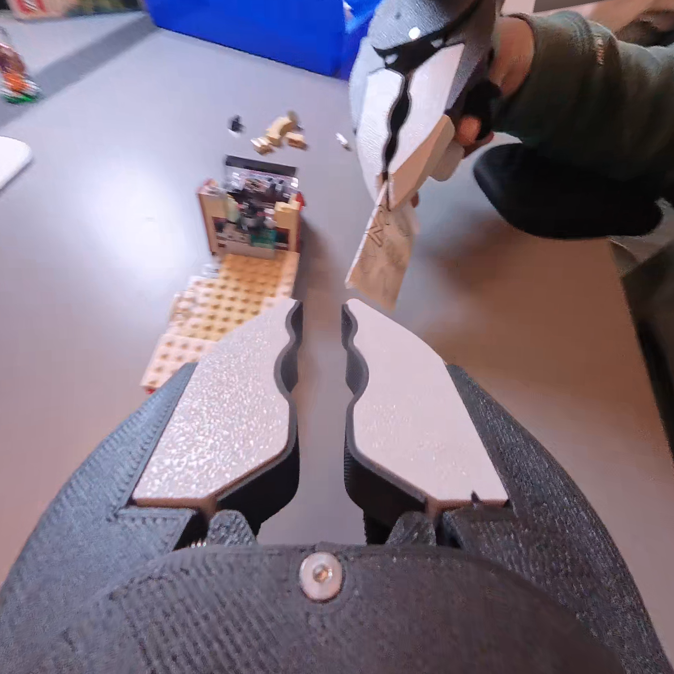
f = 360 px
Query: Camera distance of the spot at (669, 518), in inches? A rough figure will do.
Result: Roughly 8 in.
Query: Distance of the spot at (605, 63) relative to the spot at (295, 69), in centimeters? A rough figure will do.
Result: Roughly 35 cm.
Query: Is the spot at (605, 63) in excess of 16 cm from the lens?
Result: Yes.
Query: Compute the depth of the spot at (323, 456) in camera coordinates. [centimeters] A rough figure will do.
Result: Roughly 20 cm.
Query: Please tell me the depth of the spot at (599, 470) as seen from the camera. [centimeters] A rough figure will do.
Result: Roughly 21 cm.
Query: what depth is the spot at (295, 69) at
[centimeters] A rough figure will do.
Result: Roughly 46 cm.
